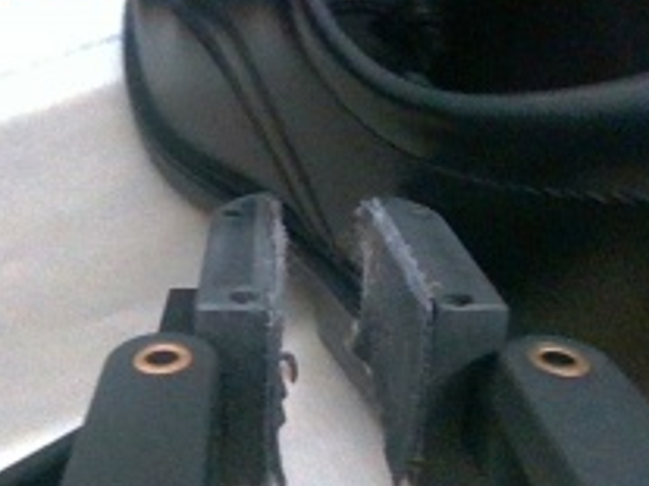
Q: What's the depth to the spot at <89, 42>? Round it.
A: 27 cm
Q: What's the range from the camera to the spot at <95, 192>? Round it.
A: 21 cm
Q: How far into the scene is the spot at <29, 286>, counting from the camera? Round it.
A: 19 cm
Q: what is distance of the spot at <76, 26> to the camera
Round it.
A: 28 cm
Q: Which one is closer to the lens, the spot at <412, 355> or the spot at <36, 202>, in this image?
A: The spot at <412, 355>
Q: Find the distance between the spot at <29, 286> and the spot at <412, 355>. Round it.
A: 14 cm
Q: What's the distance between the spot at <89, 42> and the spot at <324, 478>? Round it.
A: 20 cm
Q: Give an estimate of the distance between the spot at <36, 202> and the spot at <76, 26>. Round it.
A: 10 cm
